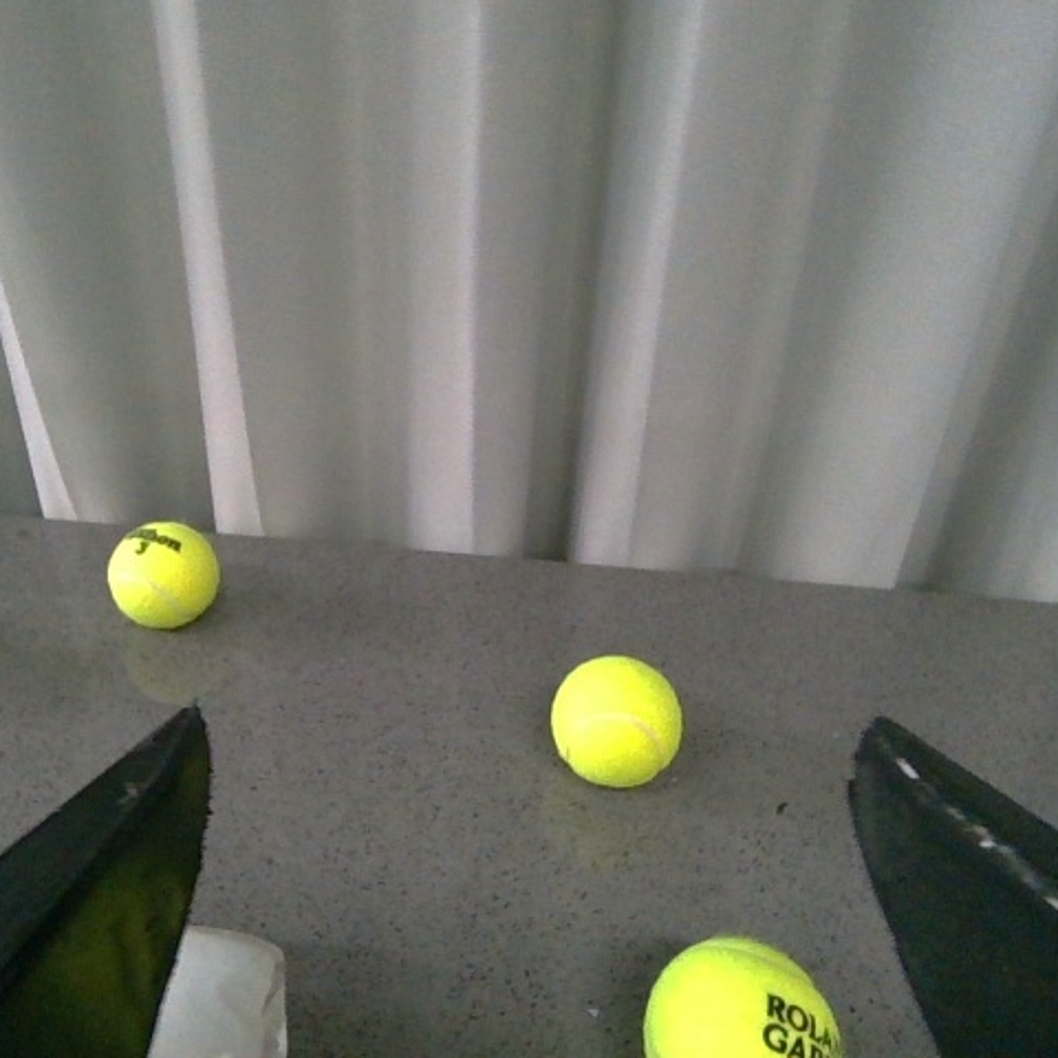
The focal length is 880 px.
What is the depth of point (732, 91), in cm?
48.8
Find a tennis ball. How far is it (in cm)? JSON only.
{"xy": [616, 715], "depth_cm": 44.3}
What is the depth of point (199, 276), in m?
0.57
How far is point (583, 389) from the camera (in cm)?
62.1
